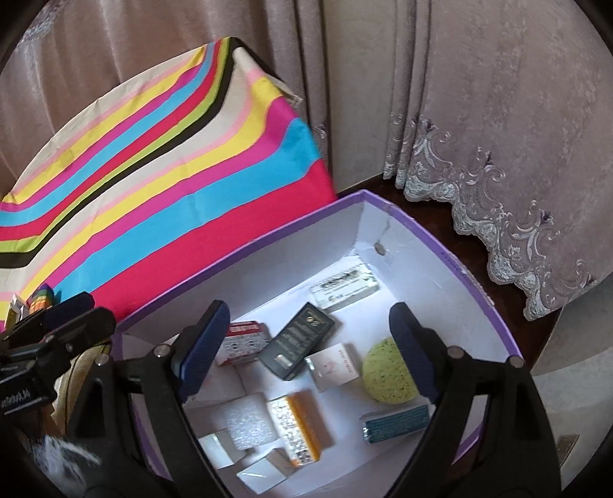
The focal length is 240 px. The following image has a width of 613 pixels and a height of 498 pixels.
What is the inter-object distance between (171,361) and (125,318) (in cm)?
16.3

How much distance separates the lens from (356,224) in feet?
0.865

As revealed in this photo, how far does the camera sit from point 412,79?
60.3 cm

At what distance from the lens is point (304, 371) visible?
235mm

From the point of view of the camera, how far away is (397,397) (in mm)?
195

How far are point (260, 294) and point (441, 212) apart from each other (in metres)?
0.940

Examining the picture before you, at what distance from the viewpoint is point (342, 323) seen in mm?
267

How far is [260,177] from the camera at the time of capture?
269mm

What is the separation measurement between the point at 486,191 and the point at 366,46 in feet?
1.992

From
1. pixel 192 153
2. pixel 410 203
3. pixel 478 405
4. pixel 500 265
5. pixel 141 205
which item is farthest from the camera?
pixel 410 203

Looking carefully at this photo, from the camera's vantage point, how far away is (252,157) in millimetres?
297

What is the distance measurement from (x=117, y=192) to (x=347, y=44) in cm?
68.2

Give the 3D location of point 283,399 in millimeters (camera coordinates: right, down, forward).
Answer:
(-24, 145, 176)

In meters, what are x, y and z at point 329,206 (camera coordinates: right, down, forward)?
(0.018, -0.031, 0.218)

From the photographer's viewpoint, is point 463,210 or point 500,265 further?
point 463,210

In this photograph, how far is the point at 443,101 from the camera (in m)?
0.570

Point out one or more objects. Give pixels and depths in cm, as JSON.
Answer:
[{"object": "green sponge", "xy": [387, 374], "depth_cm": 21.2}, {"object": "white barcode box", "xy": [345, 287], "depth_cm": 26.6}, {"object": "black box", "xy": [297, 339], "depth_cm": 22.1}, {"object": "red box", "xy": [245, 339], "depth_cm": 22.5}, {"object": "orange-white box", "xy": [297, 429], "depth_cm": 15.8}]

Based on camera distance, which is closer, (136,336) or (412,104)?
(136,336)
